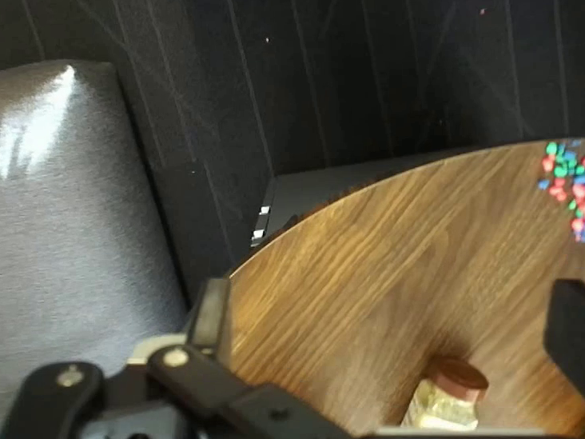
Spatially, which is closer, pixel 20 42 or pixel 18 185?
pixel 18 185

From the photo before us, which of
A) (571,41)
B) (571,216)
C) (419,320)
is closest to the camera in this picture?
(571,216)

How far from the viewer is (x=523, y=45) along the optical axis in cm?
140.5

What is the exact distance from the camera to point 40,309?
116.8cm

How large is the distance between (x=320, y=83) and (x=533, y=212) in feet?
3.443

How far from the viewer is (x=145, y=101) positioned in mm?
1449

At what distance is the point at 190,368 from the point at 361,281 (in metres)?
0.354

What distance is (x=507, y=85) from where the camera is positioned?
1431 millimetres

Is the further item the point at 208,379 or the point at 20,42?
the point at 20,42

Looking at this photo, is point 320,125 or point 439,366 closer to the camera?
point 439,366

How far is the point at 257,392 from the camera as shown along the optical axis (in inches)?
3.79

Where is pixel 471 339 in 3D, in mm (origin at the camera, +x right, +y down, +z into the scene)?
(142, 95, 467)

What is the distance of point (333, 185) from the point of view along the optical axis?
1.348 m

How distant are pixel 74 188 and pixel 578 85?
1.167 m

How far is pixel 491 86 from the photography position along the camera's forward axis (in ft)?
4.695

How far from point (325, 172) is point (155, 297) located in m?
0.513

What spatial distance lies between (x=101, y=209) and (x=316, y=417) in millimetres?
1131

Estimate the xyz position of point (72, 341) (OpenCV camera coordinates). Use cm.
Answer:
(-45.3, 25.0, 118.9)

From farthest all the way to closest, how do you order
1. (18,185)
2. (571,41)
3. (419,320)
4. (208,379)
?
(571,41), (18,185), (419,320), (208,379)

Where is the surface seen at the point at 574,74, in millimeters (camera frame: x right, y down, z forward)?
(665, -342, 1416)

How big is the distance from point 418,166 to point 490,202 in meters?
0.059

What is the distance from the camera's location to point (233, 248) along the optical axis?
154.5 cm

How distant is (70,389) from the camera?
3.97 inches
